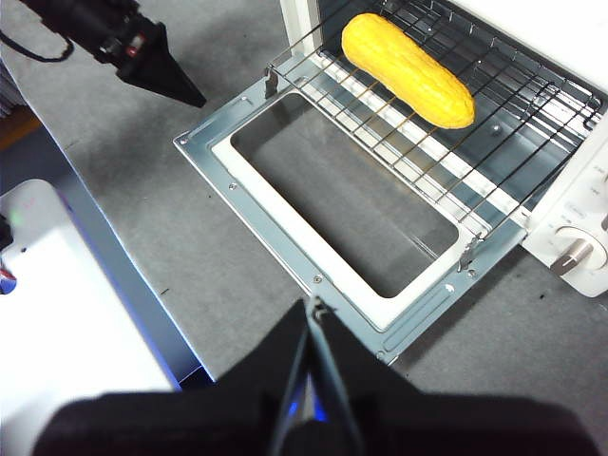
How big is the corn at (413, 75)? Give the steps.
True size ~ 13.0 cm
Edges: (346, 23), (473, 122)
Apparent size = sqrt((473 - 346)**2 + (122 - 23)**2) = 161 px
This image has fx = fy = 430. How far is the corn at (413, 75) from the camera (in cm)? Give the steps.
Distance = focal length * true size / apparent size = 430 * 13.0 / 161 = 34.7 cm
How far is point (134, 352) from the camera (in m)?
0.389
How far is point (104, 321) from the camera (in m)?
0.404
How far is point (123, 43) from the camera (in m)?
0.362
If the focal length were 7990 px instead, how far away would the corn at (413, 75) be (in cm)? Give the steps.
Distance = focal length * true size / apparent size = 7990 * 13.0 / 161 = 645.2 cm
